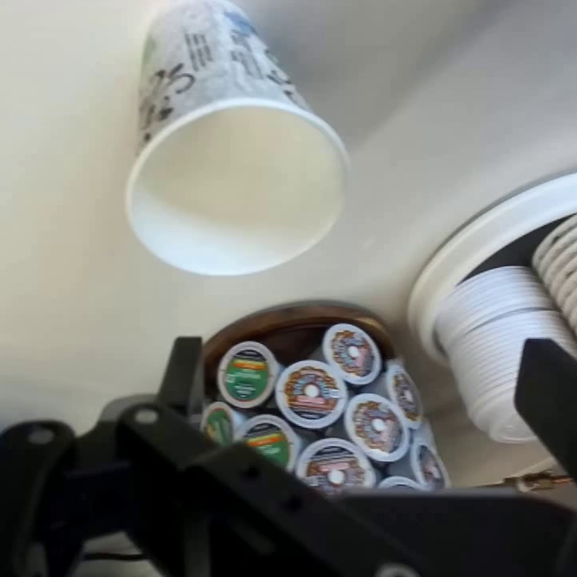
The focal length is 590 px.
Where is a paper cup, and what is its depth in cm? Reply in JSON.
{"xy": [235, 187], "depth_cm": 26.8}
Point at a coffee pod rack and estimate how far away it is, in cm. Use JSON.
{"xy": [323, 400], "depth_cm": 41.4}
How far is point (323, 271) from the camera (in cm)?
45.2
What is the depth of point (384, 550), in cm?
7.2
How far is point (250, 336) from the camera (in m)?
0.46
